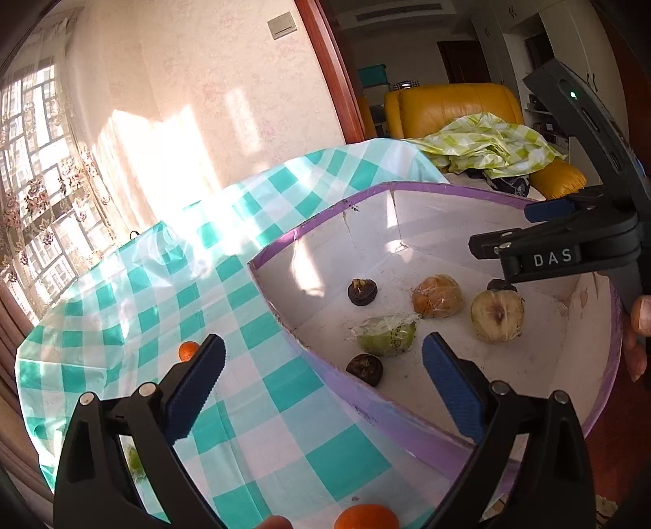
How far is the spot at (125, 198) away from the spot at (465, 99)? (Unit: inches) 70 inches.
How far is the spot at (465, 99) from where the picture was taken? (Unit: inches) 37 inches.
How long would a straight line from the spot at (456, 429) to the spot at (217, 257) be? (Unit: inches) 21 inches.
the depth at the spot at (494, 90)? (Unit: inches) 35 inches.
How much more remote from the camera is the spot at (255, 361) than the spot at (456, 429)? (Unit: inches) 5 inches.
